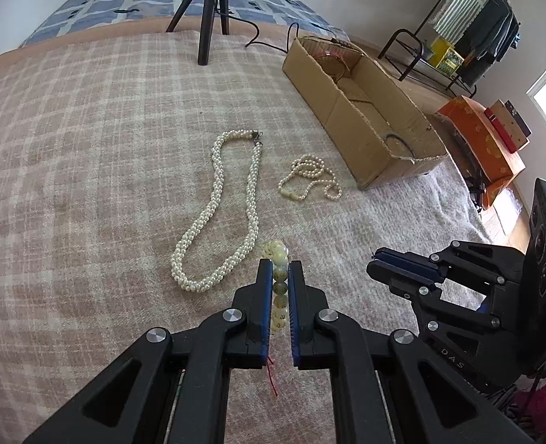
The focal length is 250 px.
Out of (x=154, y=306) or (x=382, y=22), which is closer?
(x=154, y=306)

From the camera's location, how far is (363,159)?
25.5cm

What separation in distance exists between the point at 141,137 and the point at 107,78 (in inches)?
5.25

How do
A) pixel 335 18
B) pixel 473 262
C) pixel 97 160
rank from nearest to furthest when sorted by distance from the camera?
pixel 473 262
pixel 97 160
pixel 335 18

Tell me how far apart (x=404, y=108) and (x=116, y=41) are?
1.656 ft

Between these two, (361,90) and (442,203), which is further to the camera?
(361,90)

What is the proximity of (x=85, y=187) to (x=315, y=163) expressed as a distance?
237mm

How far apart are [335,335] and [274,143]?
22.9 centimetres

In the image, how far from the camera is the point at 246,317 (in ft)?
0.261

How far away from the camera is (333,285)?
213 mm

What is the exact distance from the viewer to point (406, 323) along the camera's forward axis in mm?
220

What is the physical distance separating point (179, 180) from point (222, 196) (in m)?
0.042

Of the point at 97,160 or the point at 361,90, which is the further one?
the point at 361,90

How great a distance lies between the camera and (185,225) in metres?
0.192

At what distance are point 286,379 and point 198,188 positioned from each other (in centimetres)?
17.9

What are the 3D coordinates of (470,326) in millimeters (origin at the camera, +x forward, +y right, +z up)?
(107, 123, -69)

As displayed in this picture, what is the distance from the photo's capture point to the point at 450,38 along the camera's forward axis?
1.182m

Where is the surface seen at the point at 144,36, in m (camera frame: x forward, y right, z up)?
(0.286, -0.226, 0.312)

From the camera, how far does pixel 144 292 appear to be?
0.161m

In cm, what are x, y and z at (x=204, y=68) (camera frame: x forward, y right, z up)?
(28.9, -9.8, 21.5)

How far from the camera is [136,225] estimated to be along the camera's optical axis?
0.178 meters

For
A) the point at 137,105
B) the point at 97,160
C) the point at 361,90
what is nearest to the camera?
the point at 97,160

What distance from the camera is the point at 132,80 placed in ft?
0.781
